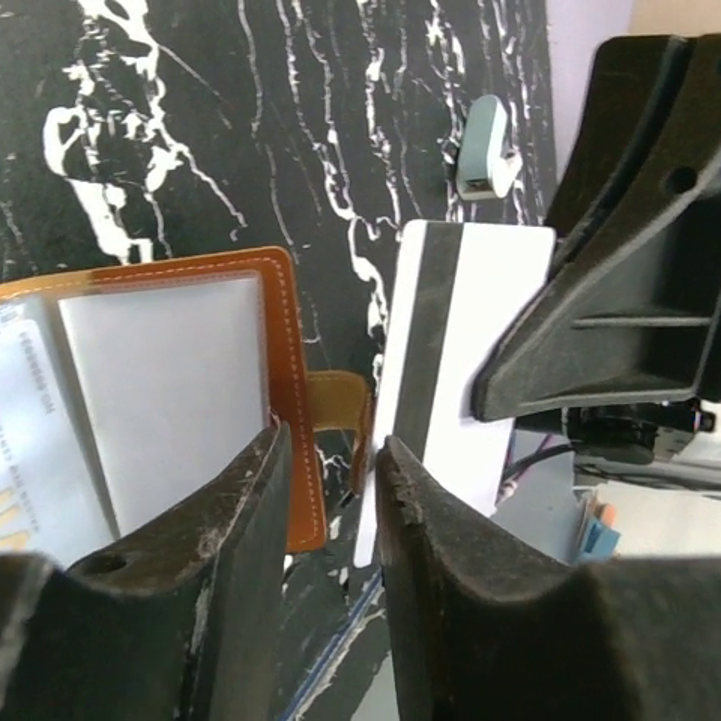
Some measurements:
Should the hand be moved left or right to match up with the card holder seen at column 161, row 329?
Confirmed: left.
